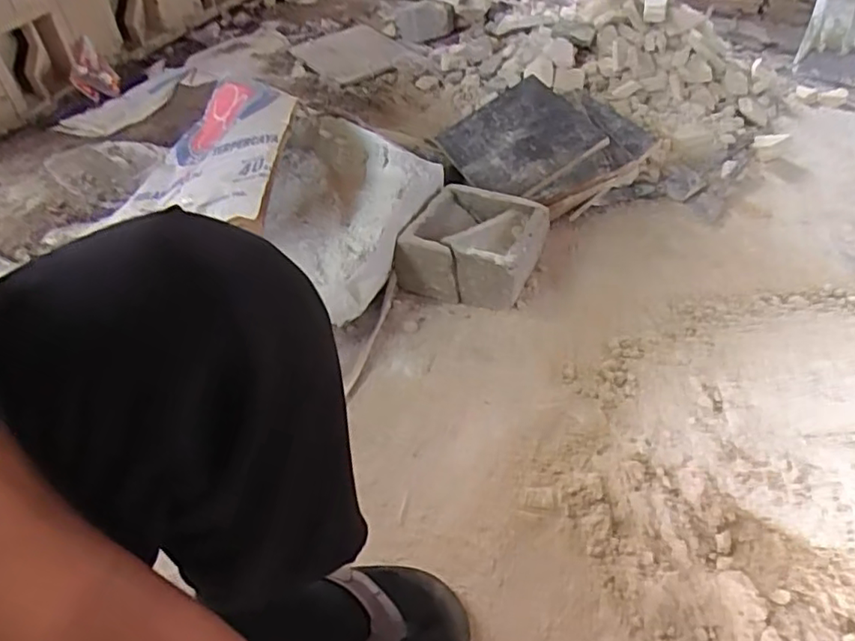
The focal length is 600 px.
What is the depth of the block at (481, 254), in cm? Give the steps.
Edge pixels: (402, 232), (538, 260)
True span ≈ 23.4 cm
Span in the image = √((538 − 402)² + (260 − 232)²) = 139 px
Distance from the camera = focal length × true span ÷ span in the image = 600 × 23.4 ÷ 139 = 101.0 cm
